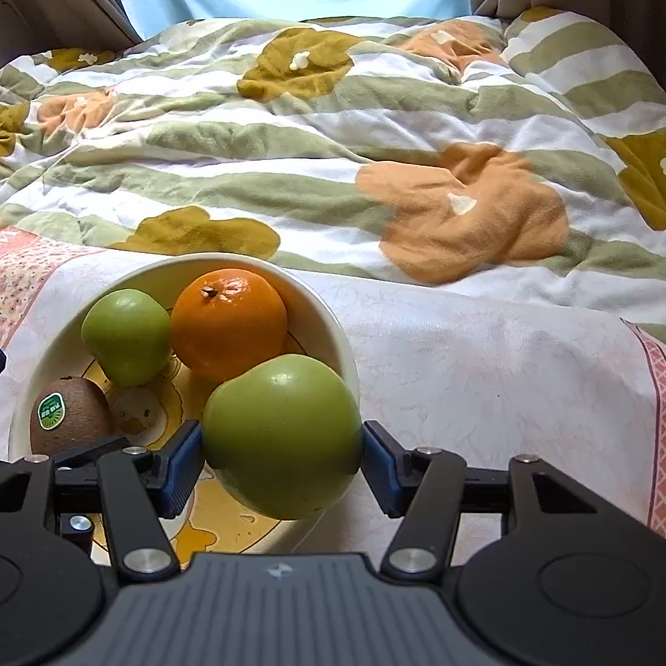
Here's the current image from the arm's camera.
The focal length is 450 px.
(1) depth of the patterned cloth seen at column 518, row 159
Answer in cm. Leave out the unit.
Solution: 53.0
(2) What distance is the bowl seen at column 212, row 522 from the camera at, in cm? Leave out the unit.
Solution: 20.5
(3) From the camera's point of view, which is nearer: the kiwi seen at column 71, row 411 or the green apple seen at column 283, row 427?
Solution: green apple
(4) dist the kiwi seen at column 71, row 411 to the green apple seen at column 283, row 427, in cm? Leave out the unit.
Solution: 15.0
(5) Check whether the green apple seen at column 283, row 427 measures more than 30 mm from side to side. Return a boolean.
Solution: true
